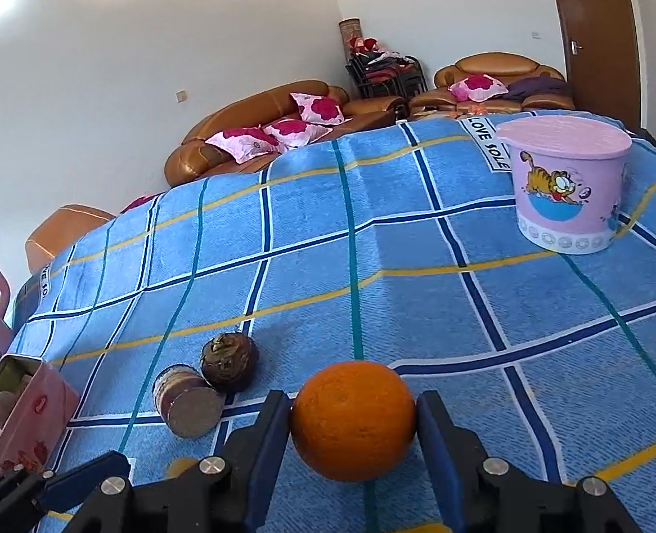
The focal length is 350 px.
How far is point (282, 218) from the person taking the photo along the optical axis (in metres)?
0.322

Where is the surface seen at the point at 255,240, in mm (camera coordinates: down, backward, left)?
(-25, -319, 68)

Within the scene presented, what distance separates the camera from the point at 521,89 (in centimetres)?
246.7

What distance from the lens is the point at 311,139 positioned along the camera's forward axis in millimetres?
2390

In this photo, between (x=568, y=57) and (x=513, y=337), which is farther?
(x=568, y=57)

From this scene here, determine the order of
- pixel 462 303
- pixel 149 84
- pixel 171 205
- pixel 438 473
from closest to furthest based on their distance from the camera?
pixel 438 473, pixel 462 303, pixel 171 205, pixel 149 84

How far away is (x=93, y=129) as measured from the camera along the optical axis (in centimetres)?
185.3

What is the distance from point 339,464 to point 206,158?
7.959 ft

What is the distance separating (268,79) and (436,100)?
62.25 inches

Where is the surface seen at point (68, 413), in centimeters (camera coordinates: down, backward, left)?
(11.0, -20.3, 21.6)

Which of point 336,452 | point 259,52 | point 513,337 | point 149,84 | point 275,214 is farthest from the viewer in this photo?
point 259,52

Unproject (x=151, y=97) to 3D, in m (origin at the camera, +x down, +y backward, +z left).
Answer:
(-1.318, -2.150, 1.337)

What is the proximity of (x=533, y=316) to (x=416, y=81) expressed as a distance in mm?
3970

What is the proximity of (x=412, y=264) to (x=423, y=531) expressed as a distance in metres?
0.170

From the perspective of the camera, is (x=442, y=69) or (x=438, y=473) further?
(x=442, y=69)

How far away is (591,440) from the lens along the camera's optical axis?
0.327 feet

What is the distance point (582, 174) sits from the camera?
166 mm

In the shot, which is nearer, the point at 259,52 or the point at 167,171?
the point at 167,171

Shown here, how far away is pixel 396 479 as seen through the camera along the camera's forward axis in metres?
0.116

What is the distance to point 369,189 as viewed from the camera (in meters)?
0.315

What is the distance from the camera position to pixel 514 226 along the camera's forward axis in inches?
9.74

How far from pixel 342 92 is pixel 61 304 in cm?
357.2

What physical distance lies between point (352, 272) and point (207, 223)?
18.3 cm
